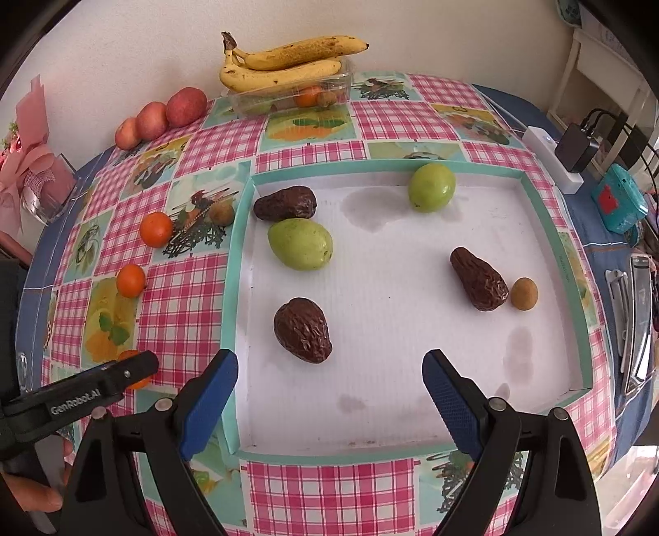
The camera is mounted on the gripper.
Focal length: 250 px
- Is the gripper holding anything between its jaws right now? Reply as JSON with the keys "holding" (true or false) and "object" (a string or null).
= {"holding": false, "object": null}
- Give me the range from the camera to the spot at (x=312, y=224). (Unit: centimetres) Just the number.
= 18.0
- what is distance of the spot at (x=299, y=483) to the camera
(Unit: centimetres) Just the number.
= 14.2
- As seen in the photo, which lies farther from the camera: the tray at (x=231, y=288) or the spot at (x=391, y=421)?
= tray at (x=231, y=288)
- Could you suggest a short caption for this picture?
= Gripper reaching over a fruit-covered table
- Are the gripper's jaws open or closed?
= Open
